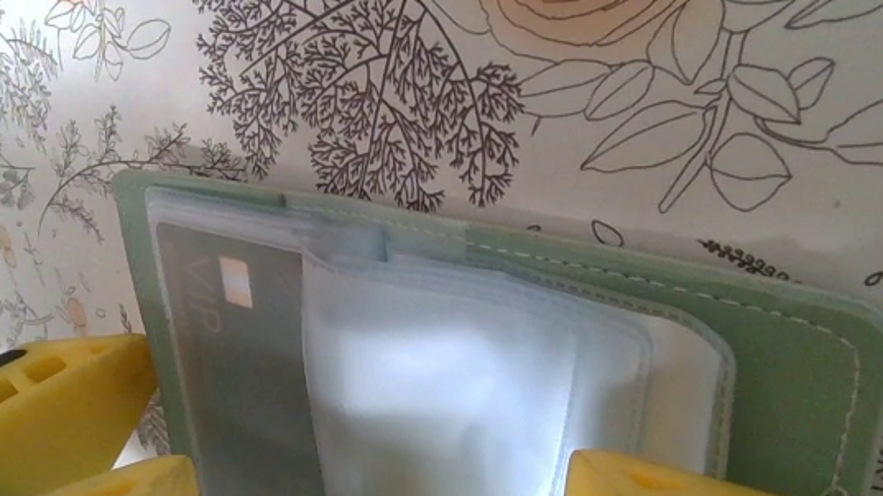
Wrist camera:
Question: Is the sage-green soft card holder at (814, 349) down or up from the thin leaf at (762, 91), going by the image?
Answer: down

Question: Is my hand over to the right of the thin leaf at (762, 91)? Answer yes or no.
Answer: no

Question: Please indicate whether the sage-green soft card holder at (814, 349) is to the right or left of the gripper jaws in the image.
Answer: right

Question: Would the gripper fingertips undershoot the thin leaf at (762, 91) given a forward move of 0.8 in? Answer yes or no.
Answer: no

